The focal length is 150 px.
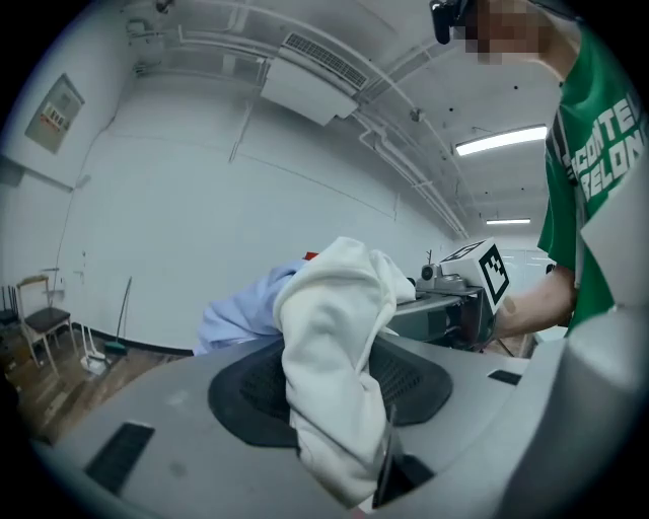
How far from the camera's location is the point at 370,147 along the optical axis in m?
1.746

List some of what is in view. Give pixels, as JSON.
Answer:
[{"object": "white cloth", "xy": [340, 355]}]

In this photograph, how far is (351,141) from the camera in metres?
2.028

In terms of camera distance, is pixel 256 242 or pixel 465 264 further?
pixel 256 242

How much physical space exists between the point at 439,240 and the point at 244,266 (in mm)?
4801

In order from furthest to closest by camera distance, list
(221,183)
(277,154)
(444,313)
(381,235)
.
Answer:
(381,235) → (277,154) → (221,183) → (444,313)

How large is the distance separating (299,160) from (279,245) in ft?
3.469

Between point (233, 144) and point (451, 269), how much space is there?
6.481ft

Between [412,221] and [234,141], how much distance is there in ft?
10.748

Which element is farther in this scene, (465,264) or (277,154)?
(277,154)

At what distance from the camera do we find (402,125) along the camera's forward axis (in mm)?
1917

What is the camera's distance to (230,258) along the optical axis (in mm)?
1341

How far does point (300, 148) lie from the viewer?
1.635m

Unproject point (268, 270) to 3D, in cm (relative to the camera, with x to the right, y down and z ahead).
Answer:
(-61.6, 11.6, 154.3)

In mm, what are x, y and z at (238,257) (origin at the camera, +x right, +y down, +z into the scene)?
(-866, -11, 1384)

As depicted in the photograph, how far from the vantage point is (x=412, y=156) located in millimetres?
2314

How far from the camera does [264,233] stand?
59.11 inches

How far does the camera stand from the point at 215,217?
124.0 centimetres
